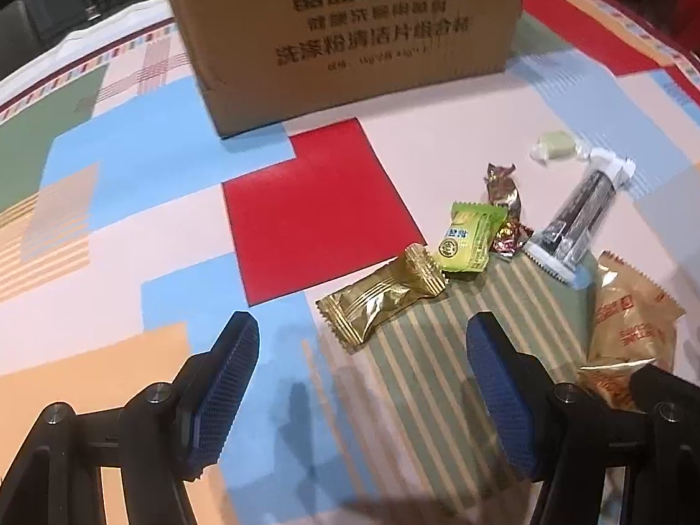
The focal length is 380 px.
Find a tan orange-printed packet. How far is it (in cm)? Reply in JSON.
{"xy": [631, 332], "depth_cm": 12.6}
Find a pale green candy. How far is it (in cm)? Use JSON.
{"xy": [557, 147], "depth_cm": 22.0}
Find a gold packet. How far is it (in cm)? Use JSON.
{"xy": [383, 295], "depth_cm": 17.2}
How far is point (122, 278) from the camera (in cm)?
18.8
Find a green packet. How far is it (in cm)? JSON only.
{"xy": [470, 237], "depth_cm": 17.6}
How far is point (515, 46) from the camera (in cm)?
30.9
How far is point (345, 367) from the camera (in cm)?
16.0
